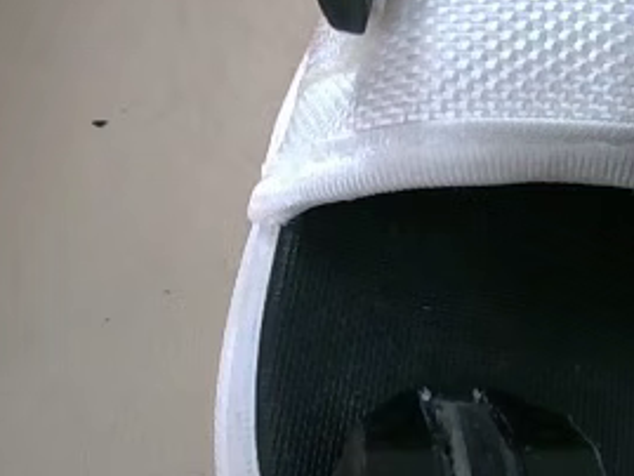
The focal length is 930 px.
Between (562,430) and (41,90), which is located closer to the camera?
(562,430)

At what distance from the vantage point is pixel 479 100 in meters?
0.085

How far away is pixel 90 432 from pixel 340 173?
0.046 meters

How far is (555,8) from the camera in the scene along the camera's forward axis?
0.088 meters

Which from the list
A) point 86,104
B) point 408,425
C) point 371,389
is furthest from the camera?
point 86,104

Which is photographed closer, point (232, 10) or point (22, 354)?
point (22, 354)

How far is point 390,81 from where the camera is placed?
0.294 feet

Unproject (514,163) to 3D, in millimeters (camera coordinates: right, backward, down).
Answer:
(18, -84, -7)

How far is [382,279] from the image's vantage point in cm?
10.3

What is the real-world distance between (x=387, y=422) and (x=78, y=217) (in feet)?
0.203

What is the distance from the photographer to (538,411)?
0.080 metres

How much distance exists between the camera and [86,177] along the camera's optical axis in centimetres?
12.5

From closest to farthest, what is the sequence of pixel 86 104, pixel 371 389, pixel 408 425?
pixel 408 425, pixel 371 389, pixel 86 104

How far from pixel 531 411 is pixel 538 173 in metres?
0.022

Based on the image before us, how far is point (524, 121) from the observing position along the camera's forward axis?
0.275 feet

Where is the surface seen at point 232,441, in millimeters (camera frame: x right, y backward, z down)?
(-9, -96, 21)

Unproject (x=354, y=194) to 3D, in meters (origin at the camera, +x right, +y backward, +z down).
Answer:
(0.003, -0.091, -0.004)

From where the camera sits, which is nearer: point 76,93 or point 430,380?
point 430,380

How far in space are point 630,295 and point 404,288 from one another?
0.027 metres

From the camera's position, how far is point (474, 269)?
0.105m

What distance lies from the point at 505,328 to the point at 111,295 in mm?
50

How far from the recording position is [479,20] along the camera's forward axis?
0.089 metres
